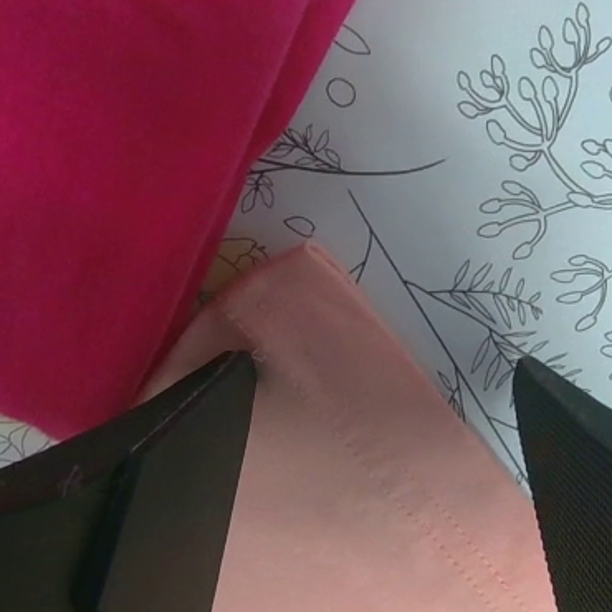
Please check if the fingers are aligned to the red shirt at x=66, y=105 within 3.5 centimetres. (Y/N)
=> N
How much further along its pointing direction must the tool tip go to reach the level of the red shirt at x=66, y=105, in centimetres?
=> about 1.2 centimetres
